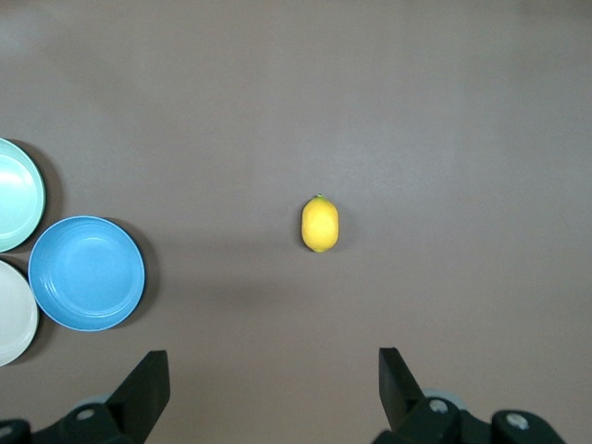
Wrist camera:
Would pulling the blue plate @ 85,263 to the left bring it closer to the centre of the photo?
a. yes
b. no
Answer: b
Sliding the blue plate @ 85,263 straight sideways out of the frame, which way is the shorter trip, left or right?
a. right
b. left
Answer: b
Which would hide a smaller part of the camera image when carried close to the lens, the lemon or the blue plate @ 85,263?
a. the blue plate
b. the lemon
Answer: b
